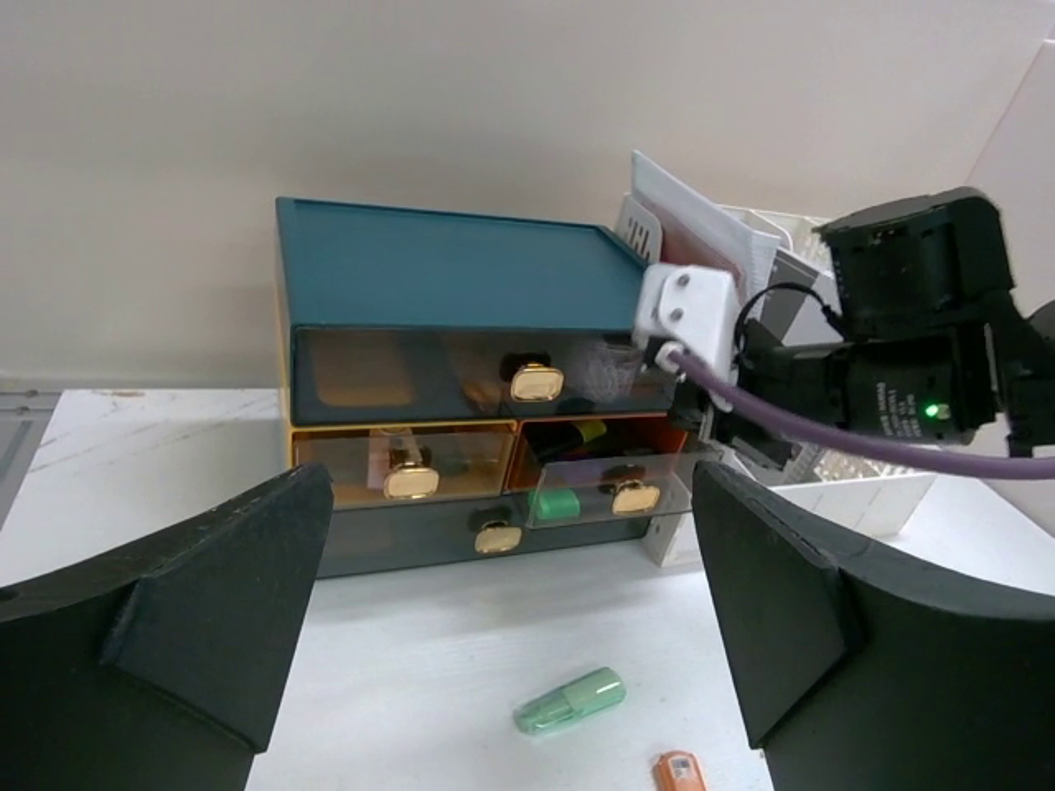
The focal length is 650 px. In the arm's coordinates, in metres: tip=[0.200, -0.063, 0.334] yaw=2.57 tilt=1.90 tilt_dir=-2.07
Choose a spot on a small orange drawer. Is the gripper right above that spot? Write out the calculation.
Small orange drawer: pixel (602, 480)
Spot straight below the gripper: below the picture
Error right in the picture ≈ 0.102 m
Error up in the picture ≈ 0.270 m
Picture right, in the arm's axes = (cos(yaw), sin(yaw)) = (cos(2.57), sin(2.57)) = (-0.841, 0.541)
Picture up, in the arm's axes = (-sin(yaw), cos(yaw)) = (-0.541, -0.841)
Move = error right · picture right + error up · picture up = 0.102 · (-0.841, 0.541) + 0.270 · (-0.541, -0.841) = (-0.232, -0.172) m
Target = tip + move = (0.200, -0.063) + (-0.232, -0.172) = (-0.032, -0.235) m
Length of the move = √((-0.232)² + (-0.172)²) = 0.289 m
Lined up (within 0.02 m)? 0.289 ≥ 0.02, so no
